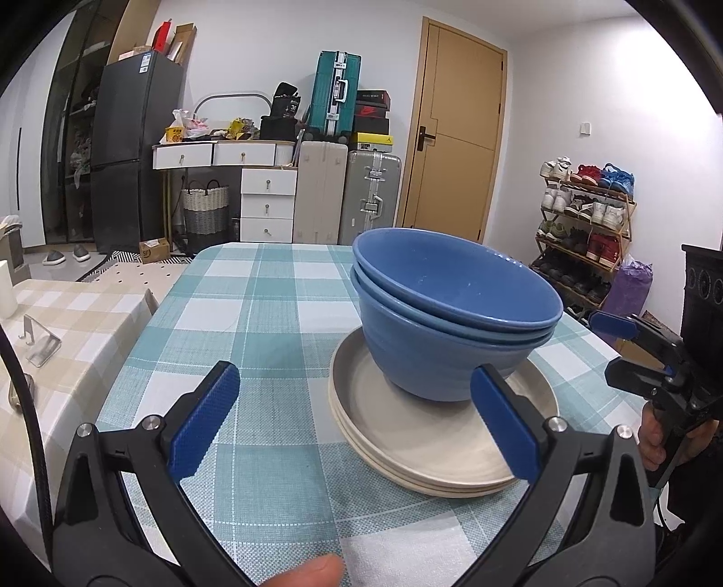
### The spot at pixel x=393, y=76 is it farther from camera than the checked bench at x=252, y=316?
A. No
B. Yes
B. Yes

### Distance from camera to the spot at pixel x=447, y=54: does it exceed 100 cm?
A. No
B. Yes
B. Yes

